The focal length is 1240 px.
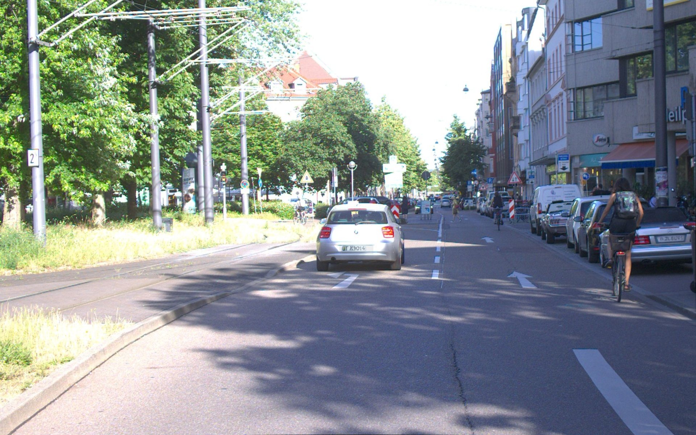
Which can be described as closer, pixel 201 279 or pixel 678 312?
pixel 678 312

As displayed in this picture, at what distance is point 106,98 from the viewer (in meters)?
32.5

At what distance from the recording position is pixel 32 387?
9649 millimetres

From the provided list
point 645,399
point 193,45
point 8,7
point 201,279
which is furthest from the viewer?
point 193,45

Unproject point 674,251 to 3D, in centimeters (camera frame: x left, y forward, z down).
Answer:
(-614, 2321, 71)

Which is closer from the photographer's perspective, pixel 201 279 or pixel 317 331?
pixel 317 331

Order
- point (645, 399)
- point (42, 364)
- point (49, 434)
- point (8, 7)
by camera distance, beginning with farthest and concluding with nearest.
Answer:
point (8, 7), point (42, 364), point (645, 399), point (49, 434)

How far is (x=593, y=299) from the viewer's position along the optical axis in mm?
18457

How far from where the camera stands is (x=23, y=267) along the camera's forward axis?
85.8ft

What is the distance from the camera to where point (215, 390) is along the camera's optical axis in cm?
992

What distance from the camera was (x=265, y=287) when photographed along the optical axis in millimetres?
21529

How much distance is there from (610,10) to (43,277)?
2031 inches

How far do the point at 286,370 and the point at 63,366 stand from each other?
76.8 inches

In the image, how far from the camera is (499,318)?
1575cm

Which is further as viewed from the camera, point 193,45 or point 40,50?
point 193,45

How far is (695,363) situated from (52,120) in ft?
68.7

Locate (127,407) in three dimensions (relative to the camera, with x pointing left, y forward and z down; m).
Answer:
(1.60, 9.09, 1.41)

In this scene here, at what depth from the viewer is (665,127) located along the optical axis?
151 ft

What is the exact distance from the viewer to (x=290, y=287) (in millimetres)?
21431

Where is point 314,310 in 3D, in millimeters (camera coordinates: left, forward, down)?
(434, 17101, 1326)

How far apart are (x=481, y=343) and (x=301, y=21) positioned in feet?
196

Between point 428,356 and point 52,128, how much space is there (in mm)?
19129

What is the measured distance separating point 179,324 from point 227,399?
5.91 meters
